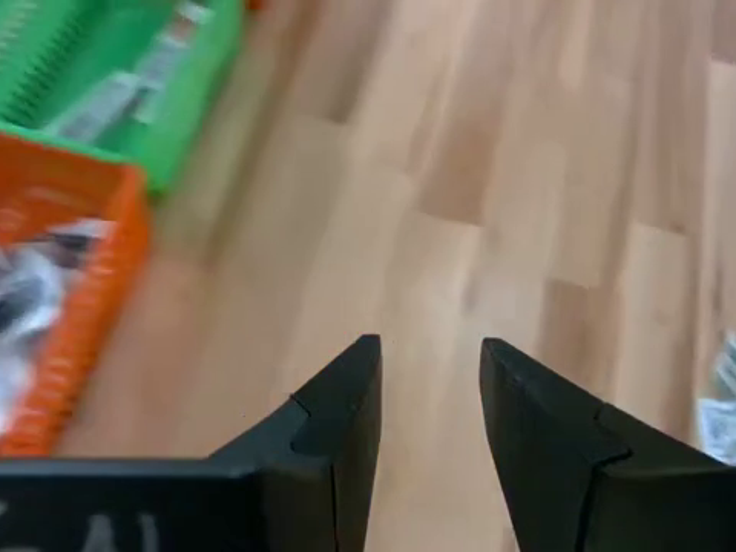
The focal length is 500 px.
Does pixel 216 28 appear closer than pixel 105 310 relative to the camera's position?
No

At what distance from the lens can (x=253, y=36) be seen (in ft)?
1.073

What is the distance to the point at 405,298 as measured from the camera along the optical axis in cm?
26.9

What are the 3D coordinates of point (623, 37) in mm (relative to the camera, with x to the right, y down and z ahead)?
(177, -166, 334)

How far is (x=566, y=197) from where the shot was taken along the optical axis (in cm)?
29.1

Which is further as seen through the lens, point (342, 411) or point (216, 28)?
point (216, 28)

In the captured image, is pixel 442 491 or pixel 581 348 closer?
pixel 442 491

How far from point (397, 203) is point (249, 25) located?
0.161m

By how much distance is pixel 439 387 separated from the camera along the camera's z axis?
253 mm

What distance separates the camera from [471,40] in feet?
1.085

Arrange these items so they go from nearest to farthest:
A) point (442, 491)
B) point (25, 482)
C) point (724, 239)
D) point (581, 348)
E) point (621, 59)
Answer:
point (25, 482)
point (442, 491)
point (581, 348)
point (724, 239)
point (621, 59)

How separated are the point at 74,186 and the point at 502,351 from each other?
0.244m

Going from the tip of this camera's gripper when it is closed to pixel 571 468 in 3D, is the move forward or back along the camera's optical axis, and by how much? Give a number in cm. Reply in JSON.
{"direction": "back", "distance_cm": 4.4}

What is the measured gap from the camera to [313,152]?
0.299 m

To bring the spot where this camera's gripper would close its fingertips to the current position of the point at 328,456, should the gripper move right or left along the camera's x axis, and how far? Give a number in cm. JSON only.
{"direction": "left", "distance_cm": 2.1}

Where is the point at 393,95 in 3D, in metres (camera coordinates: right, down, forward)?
(0.016, -0.114, 0.314)

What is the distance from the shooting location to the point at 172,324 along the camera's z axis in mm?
262

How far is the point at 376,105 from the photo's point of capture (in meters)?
0.311

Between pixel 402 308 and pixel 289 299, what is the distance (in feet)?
0.199

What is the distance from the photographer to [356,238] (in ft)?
0.919

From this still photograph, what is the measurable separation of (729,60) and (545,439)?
38.2cm

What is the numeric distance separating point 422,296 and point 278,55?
0.183m

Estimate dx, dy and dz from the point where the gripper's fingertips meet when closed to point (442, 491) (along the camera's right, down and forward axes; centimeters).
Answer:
(2.0, 8.4, 12.7)

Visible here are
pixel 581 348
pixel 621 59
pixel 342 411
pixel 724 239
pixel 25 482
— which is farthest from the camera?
pixel 621 59

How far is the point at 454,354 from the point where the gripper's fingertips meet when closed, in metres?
0.154

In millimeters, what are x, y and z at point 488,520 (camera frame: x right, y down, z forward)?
(57, 116, 231)

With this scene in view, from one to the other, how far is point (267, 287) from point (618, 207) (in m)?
0.210
